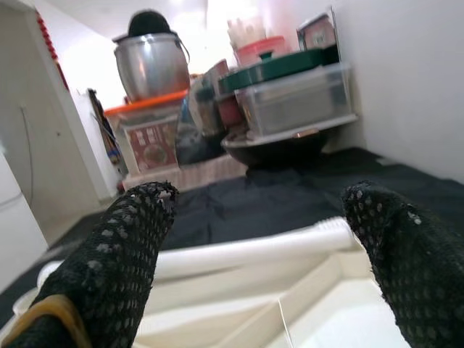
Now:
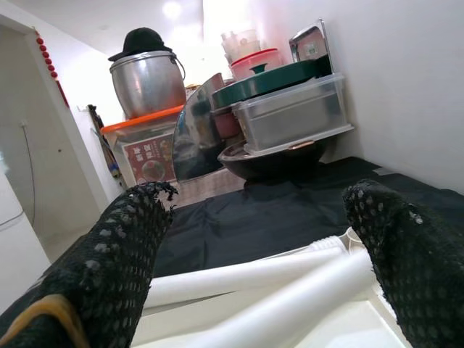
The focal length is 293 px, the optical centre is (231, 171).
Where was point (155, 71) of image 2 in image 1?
[160, 55]
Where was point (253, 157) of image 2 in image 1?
[256, 144]
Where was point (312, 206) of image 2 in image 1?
[314, 192]
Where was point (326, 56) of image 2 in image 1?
[334, 44]
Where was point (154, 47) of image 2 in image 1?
[159, 30]
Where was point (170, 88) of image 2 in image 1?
[175, 73]
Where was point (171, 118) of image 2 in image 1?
[175, 103]
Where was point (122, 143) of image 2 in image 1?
[124, 127]
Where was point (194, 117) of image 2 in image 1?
[198, 103]
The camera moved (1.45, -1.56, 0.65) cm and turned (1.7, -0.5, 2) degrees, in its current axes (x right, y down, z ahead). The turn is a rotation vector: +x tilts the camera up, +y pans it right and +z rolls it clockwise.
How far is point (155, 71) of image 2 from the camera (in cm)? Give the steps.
Match in image 1: (160, 55)
Lens distortion: small
Without the rotation = (160, 55) rotated by (-1.7, 0.5, -2) degrees = (160, 68)
Disparity in x = 160 - 155 = 5 px, too small to triangulate
Depth by eye ≈ 115.2 cm
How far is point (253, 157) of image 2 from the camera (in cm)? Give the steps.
Match in image 1: (256, 144)
Lens distortion: small
Without the rotation = (256, 144) rotated by (-1.7, 0.5, -2) degrees = (258, 152)
Disparity in x = 258 - 253 = 5 px, too small to triangulate
Depth by eye ≈ 76.9 cm
